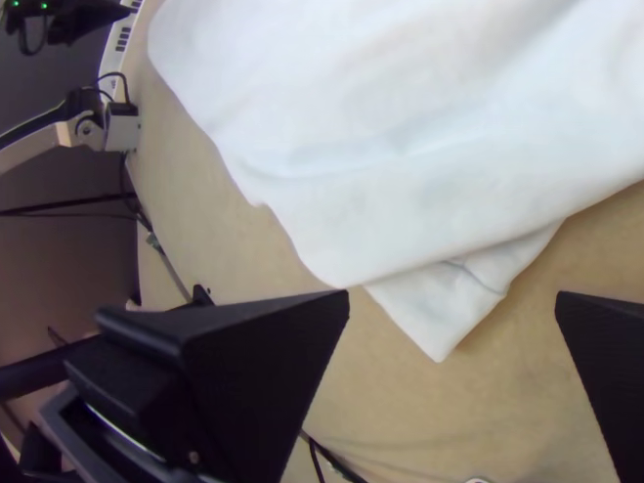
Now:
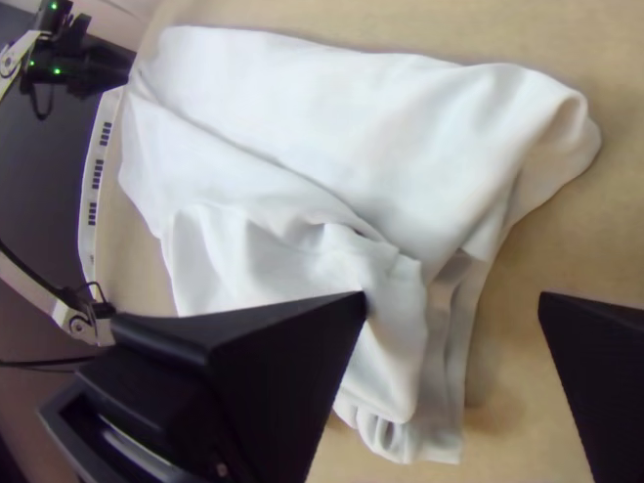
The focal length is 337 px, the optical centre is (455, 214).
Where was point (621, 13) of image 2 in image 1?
out of view
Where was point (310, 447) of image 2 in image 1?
on the gripper
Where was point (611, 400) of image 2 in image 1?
on the gripper
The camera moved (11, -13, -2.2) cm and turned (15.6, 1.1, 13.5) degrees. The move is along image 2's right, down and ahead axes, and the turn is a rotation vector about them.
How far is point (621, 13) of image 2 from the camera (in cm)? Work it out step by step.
In image 1: out of view, so can't triangulate
Depth by eye ~ 14.4 cm
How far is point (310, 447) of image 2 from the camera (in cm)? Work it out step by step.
In image 1: it moves with the camera, so can't triangulate
Depth by eye ~ 6.6 cm
